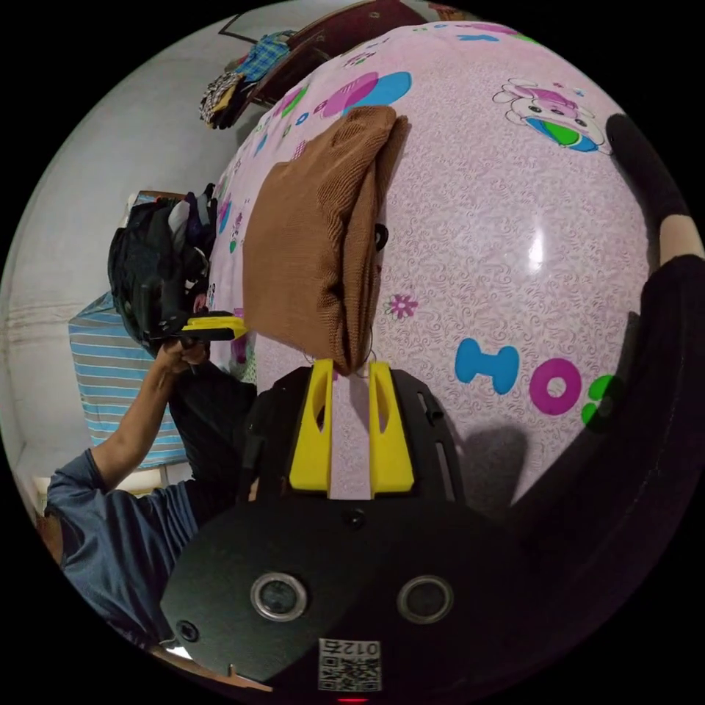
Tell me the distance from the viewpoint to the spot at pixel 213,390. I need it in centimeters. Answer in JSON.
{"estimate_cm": 45.1}
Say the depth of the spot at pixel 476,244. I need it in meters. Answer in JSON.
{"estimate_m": 0.146}
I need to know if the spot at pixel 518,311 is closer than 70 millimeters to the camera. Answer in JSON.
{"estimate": false}
